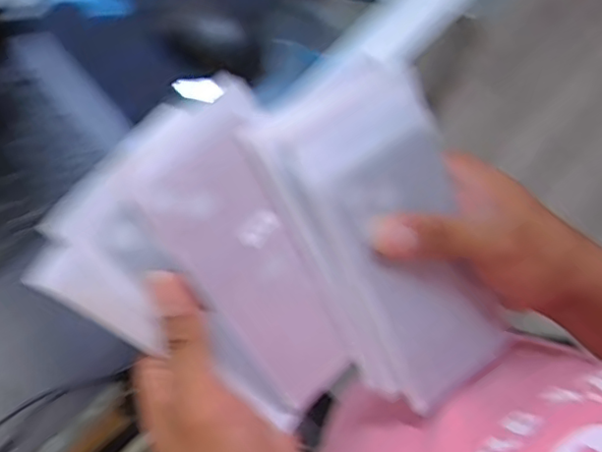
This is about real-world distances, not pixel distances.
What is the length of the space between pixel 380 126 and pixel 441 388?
0.510 feet

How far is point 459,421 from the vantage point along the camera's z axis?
32.1 cm

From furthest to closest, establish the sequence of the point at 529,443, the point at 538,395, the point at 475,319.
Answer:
the point at 475,319
the point at 538,395
the point at 529,443

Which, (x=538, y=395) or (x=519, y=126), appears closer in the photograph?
(x=538, y=395)

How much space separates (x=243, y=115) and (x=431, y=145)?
10.0 cm

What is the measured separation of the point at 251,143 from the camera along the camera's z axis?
285 mm

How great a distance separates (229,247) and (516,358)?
0.213 m

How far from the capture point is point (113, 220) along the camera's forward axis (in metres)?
0.267

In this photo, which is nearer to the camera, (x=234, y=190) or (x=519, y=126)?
(x=234, y=190)

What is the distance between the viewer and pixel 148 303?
0.909 feet

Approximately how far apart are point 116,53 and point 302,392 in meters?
0.281

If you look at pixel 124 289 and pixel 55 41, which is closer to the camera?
pixel 124 289

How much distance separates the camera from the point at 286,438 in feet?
1.011

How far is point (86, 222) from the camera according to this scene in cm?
26.3

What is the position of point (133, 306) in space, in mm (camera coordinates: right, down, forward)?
(-78, 37, 276)

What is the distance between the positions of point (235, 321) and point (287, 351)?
0.036 m

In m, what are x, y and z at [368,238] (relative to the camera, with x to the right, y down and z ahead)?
(0.034, 0.006, 0.301)

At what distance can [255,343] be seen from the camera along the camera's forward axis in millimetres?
305

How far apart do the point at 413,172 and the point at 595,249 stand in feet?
0.392

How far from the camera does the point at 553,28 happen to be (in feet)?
4.561

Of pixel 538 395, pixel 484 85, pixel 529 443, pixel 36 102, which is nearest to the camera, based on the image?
pixel 529 443

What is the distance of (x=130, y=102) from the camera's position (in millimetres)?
424

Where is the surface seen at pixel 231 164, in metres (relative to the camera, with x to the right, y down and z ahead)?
(-0.033, -0.029, 0.285)
